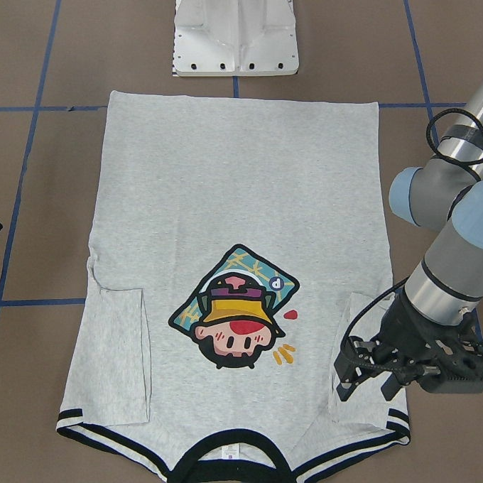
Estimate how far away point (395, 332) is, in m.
0.562
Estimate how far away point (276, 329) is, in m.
0.811
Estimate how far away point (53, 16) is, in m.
1.078
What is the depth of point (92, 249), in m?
0.847
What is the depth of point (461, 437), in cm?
75.0
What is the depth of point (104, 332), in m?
0.788
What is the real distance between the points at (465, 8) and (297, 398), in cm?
96.3
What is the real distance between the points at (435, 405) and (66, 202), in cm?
72.0
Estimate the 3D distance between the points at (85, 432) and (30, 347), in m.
0.166
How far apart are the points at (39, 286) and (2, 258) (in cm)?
8.7
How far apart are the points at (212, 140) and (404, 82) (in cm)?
43.5
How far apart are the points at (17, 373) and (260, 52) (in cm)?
76.4
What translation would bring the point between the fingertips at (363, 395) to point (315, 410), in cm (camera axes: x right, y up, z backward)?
-5.6, -5.5, -9.5
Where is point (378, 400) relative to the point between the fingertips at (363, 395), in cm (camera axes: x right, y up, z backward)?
4.3, -4.4, -10.8
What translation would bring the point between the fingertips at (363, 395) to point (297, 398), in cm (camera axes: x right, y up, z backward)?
-8.3, -4.0, -10.3
